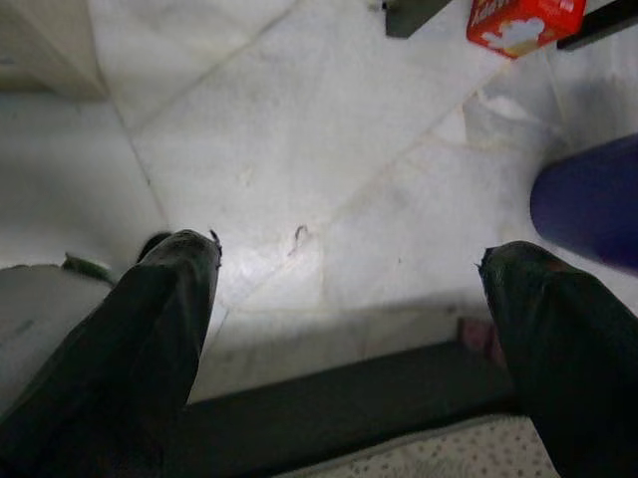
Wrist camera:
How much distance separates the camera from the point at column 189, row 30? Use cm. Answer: Looks like 55.6cm.
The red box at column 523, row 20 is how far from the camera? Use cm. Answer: Around 57.9cm.
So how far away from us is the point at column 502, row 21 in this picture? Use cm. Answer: Approximately 59.4cm.
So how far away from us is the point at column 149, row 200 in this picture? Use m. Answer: Maybe 0.566m.
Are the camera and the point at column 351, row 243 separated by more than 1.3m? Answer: no
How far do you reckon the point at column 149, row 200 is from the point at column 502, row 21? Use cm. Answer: 58.3cm
